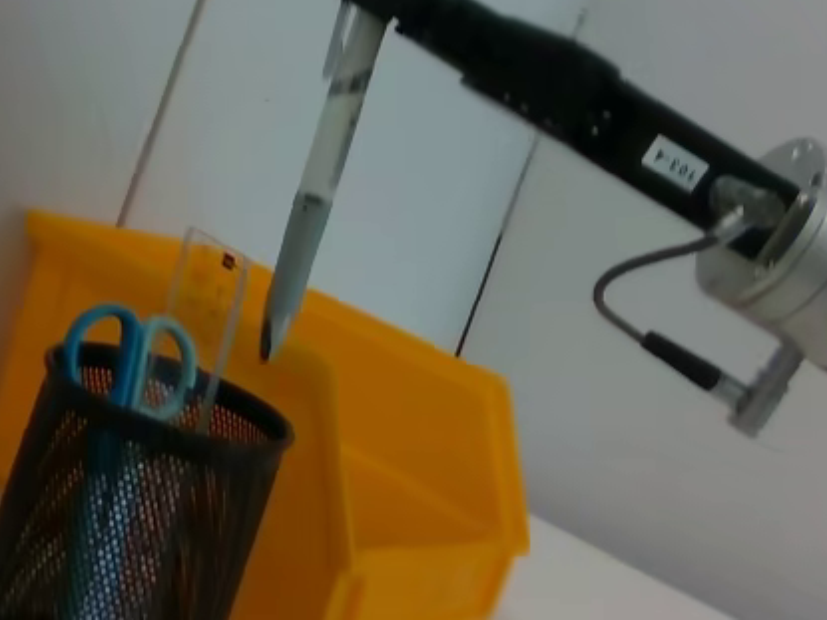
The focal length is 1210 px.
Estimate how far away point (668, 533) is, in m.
0.816
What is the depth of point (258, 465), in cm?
36.0
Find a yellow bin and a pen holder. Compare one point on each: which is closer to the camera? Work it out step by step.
Yellow bin: at (425, 471), depth ≈ 54.4 cm
Pen holder: at (126, 511), depth ≈ 35.1 cm
Depths: 35.1 < 54.4
Answer: pen holder
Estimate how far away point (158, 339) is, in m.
0.425
